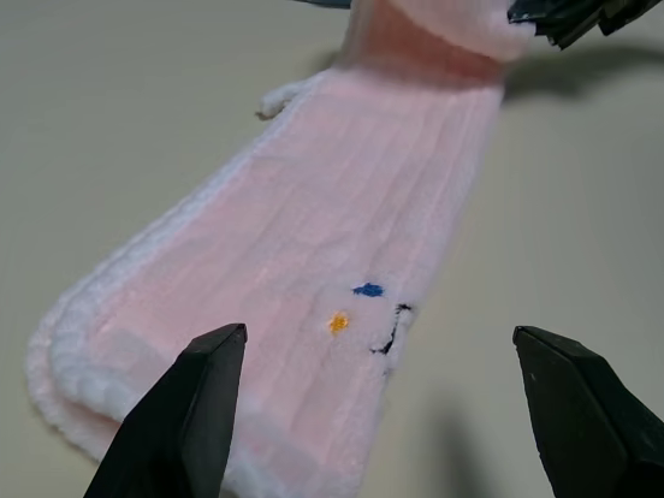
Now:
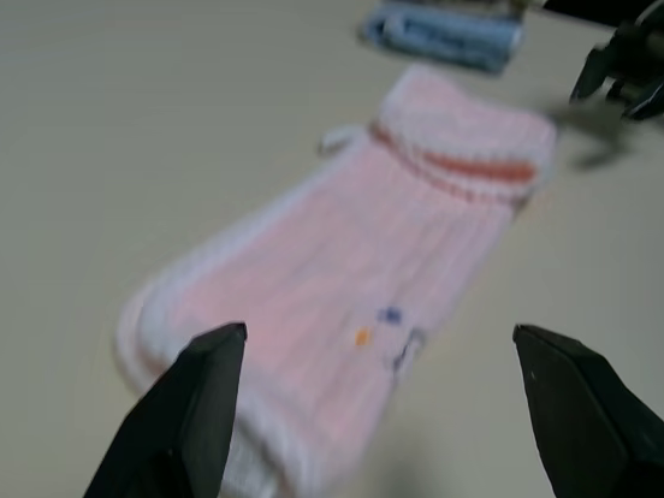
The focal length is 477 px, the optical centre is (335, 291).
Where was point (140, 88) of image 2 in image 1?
[36, 71]
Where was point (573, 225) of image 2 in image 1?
[558, 154]
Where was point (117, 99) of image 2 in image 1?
[8, 86]
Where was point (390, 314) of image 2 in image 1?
[368, 290]
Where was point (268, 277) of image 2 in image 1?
[212, 267]
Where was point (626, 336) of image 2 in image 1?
[645, 270]
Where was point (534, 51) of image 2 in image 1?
out of view
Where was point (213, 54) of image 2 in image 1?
[121, 24]
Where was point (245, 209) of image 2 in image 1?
[177, 191]
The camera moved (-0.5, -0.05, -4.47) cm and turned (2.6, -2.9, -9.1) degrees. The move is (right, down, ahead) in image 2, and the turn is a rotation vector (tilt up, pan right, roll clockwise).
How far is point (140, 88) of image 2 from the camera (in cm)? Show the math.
In image 1: (36, 71)
Lens distortion: small
Corrected for the turn = (36, 71) rotated by (-2.6, 2.9, 9.1) degrees = (109, 62)
Shift in x = 109 - 140 = -31 px
Pixels from centre = 109 - 335 = -226 px
Depth = (focal length * move right - pixels from centre * move ahead) / shift = (477 * (-0.5) - (-226) * (-4.47)) / (-31) = (-238.5 - 1010.22) / (-31) = -1248.72 / (-31) = 40.3 cm
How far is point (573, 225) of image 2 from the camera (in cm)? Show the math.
In image 1: (558, 154)
Lens distortion: small
Corrected for the turn = (558, 154) rotated by (-2.6, 2.9, 9.1) degrees = (603, 213)
Shift in x = 603 - 573 = 30 px
Pixels from centre = 603 - 335 = 268 px
Depth = (focal length * move right - pixels from centre * move ahead) / shift = (477 * (-0.5) - 268 * (-4.47)) / 30 = (-238.5 - (-1197.96)) / 30 = 959.46 / 30 = 32.0 cm
